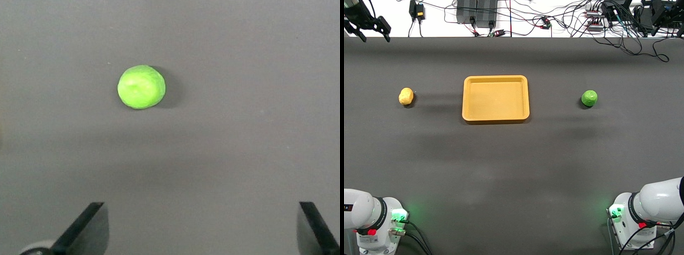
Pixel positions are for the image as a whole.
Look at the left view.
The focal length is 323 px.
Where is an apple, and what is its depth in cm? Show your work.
Position in the image: (141, 86)
Opposite edges: (117, 87), (165, 87)
Size in pixels = 165 − 117 = 48 px
Real size ≈ 8.0 cm
Depth = focal length × real size / size in pixels = 323 × 8.0 / 48 = 53.8 cm
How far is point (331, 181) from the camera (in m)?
0.62
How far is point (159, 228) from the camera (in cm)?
64.5
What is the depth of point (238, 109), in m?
0.59
